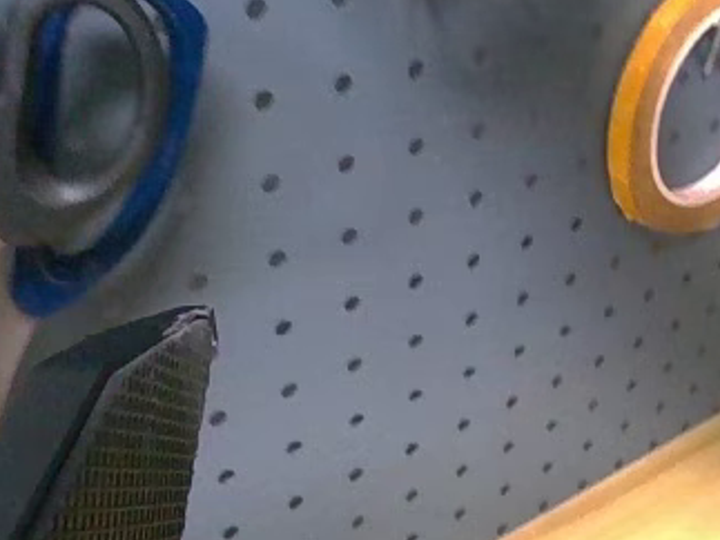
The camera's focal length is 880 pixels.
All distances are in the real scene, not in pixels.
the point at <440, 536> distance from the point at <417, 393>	8.0 cm
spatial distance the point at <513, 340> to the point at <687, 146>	10.2 cm
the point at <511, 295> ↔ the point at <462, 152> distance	7.2 cm
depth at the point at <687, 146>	33.2 cm
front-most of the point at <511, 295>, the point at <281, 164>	The point at <281, 164>
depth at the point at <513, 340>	34.7 cm
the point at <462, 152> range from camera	28.6 cm
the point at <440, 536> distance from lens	37.7 cm
